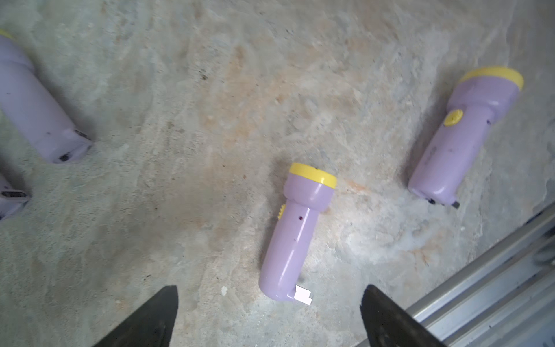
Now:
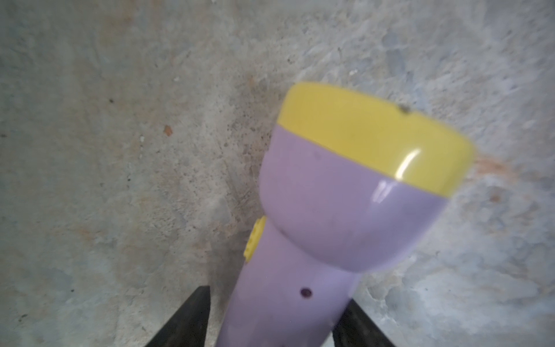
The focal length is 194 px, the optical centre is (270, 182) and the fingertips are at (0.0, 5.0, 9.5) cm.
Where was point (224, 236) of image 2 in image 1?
[263, 220]
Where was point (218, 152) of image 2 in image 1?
[263, 184]
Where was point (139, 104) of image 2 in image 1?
[234, 167]
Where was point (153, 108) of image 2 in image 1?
[239, 168]
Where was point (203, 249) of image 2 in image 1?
[253, 227]
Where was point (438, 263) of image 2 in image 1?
[352, 228]
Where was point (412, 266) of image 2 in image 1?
[342, 230]
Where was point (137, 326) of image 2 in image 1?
[214, 276]
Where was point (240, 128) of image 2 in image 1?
[272, 175]
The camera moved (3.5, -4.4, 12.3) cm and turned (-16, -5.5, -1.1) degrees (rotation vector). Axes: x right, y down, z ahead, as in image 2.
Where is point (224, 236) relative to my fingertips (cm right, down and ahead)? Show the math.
In image 1: (263, 220)
Lens distortion: small
Without the rotation = (263, 220) rotated by (16, 5.5, 1.1) degrees = (282, 165)
Disparity in y = 165 - 236 = -71 px
Pixels from centre = 165 - 182 = -17 px
Depth = (focal length * move down - pixels from centre * move ahead) / disparity = (194 * (-4.4) - (-17) * 12.3) / (-71) = (-853.6 - (-209.1)) / (-71) = -644.5 / (-71) = 9.1 cm
Right of the camera = (x - centre x) * depth / focal length = (224 - 270) * 9.1 / 194 = -2.2 cm
Down from the camera = (y - centre y) * depth / focal length = (236 - 182) * 9.1 / 194 = 2.5 cm
Offset = (right, down, depth) - fingertips = (-2.2, 2.5, 9.1) - (0.0, 5.0, 9.5) = (-2.2, -2.5, -0.4) cm
Is that point where the fingertips would close? no
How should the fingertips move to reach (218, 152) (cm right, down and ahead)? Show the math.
In image 1: (263, 184)
Lens distortion: small
Without the rotation = (263, 184) rotated by (16, 5.5, 1.1) degrees = (282, 129)
Disparity in x = 282 - 218 = 64 px
Pixels from centre = 282 - 270 = 12 px
Depth = (focal length * move right - pixels from centre * move ahead) / disparity = (194 * 3.5 - 12 * 12.3) / 64 = (679 - 147.6) / 64 = 531.4 / 64 = 8.3 cm
Right of the camera = (x - centre x) * depth / focal length = (218 - 270) * 8.3 / 194 = -2.2 cm
Down from the camera = (y - centre y) * depth / focal length = (152 - 182) * 8.3 / 194 = -1.3 cm
Offset = (right, down, depth) - fingertips = (-2.2, -1.3, 8.3) - (0.0, 5.0, 9.5) = (-2.2, -6.3, -1.2) cm
Is that point where the fingertips would close? no
